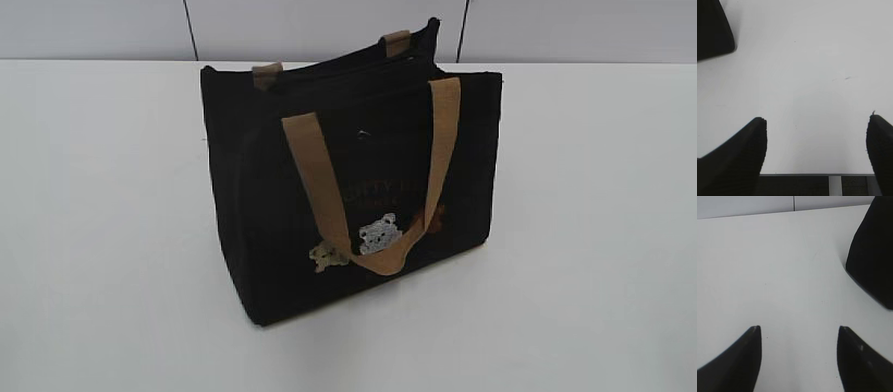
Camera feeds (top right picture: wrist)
vertical fingertip jog to the black bag near [707, 32] in wrist frame (centimetres; positive means up): +1.8
the black bag near [707, 32] horizontal side vs hand: left
the black bag near [707, 32] approach-axis distance ahead of gripper (centimetres): 27.5
